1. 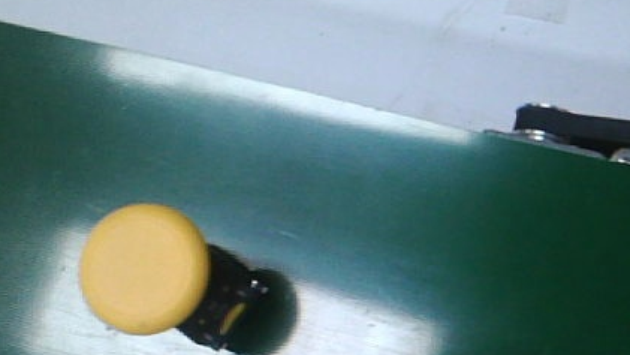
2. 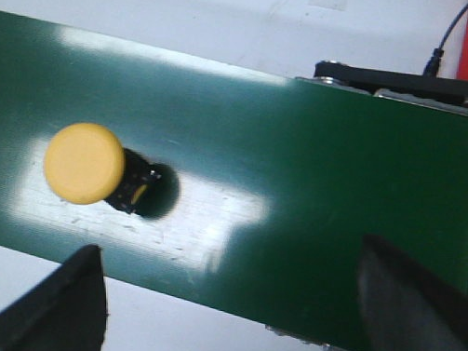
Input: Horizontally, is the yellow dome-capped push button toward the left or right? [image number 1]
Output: left
